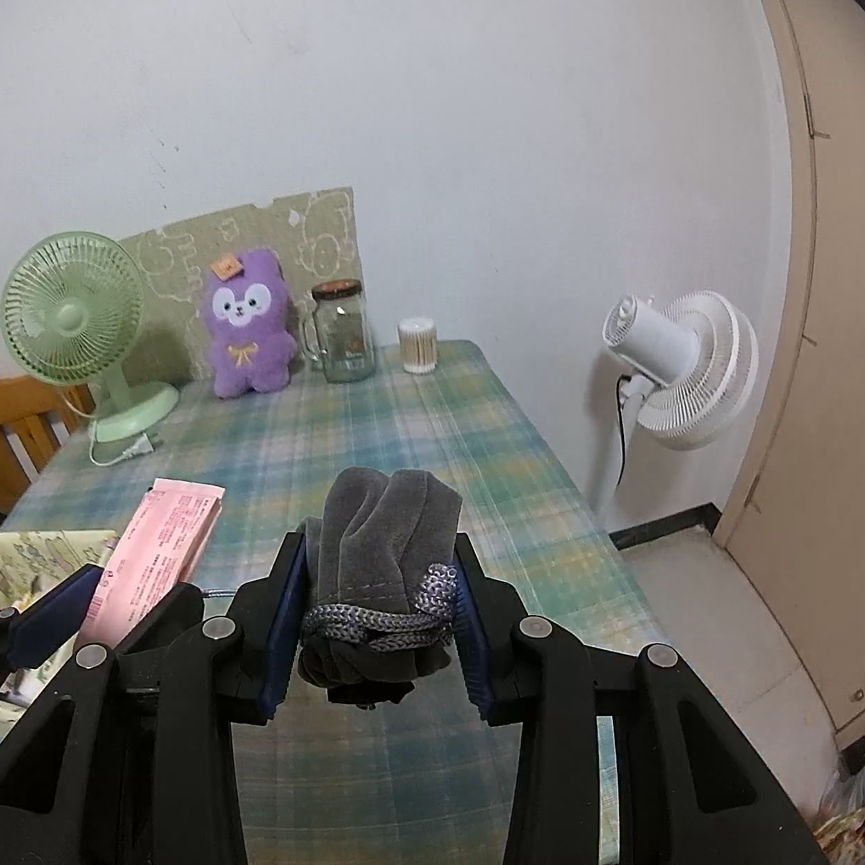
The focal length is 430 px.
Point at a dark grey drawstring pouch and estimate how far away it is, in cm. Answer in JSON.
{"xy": [377, 623], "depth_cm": 8.5}
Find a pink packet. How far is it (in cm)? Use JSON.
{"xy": [159, 550], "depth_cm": 13.9}
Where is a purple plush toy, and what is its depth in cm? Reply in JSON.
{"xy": [252, 347], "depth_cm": 59.4}
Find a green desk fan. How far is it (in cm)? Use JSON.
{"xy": [73, 300], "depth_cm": 42.7}
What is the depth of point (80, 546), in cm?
25.3
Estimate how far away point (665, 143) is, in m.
0.528
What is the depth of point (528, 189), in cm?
59.0
